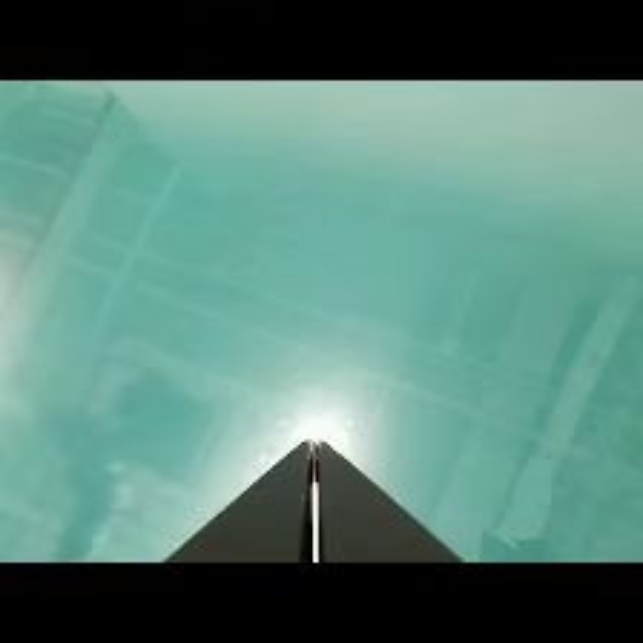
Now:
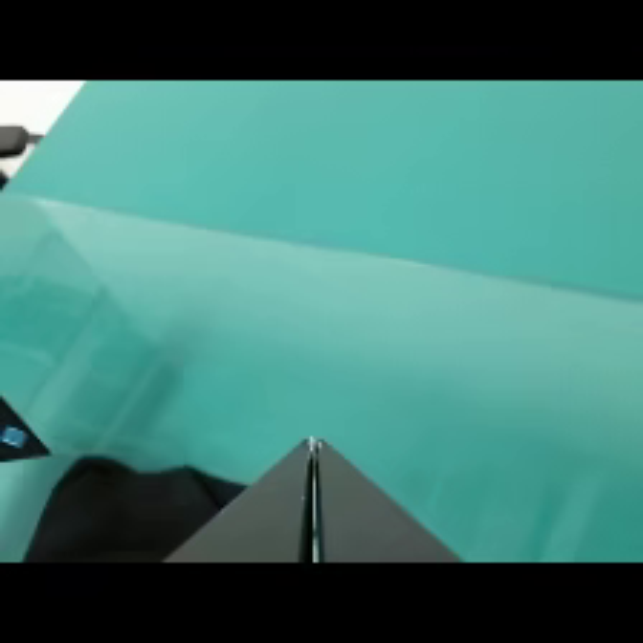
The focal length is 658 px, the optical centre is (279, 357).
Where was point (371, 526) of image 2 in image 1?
on the gripper
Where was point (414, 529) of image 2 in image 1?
on the gripper
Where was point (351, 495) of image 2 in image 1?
on the gripper
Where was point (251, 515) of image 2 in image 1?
on the gripper
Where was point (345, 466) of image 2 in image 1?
on the gripper
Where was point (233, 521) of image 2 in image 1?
on the gripper
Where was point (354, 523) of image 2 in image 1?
on the gripper
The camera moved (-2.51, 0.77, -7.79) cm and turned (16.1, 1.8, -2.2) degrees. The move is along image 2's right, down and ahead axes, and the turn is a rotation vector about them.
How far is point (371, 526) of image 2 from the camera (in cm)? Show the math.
Same point in image 1: it moves with the camera, so can't triangulate
Estimated depth ~ 11.5 cm
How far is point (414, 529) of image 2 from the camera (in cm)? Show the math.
Same point in image 1: it moves with the camera, so can't triangulate
Estimated depth ~ 11.5 cm
